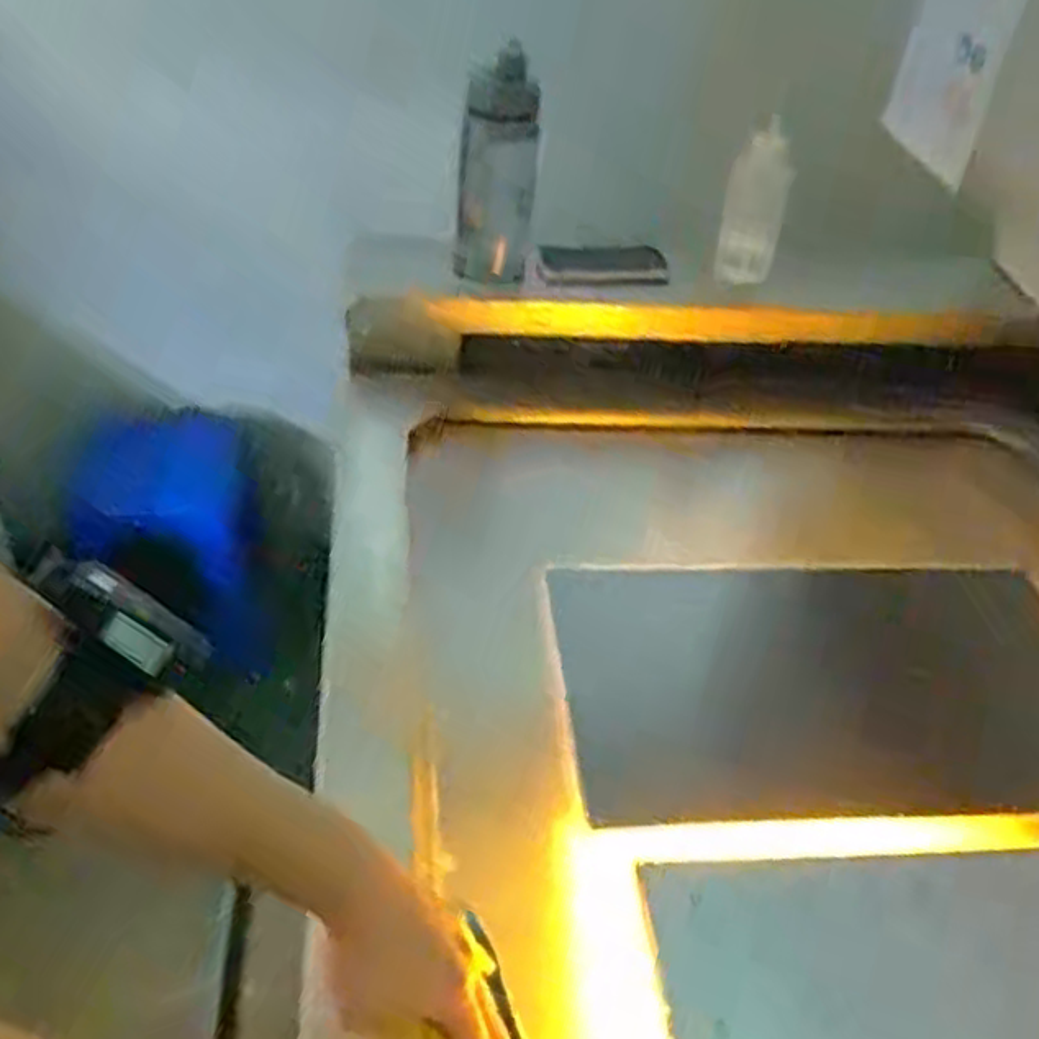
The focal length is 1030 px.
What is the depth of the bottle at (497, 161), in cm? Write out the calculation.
Edges: (510, 40), (493, 284)
Actual size ≈ 26.2 cm
Size in the image = √((510 - 493)² + (284 - 40)²) = 245 px
Depth = focal length · actual size / size in the image = 1030 · 26.2 / 245 = 110.1 cm
